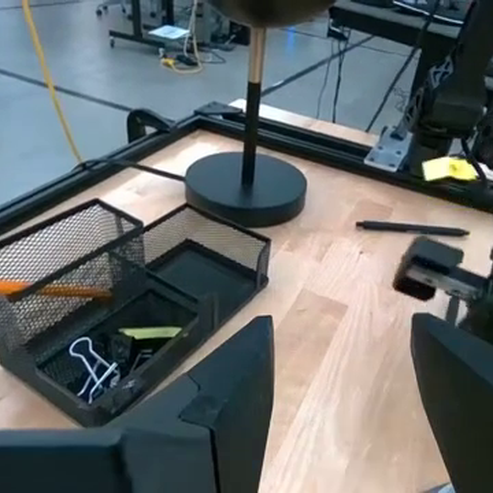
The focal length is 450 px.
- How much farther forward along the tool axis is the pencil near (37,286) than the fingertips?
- 15.7 centimeters forward.
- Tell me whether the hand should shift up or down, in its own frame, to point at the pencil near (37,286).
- Shift down.
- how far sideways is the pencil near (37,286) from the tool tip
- Approximately 17.6 centimeters to the left.
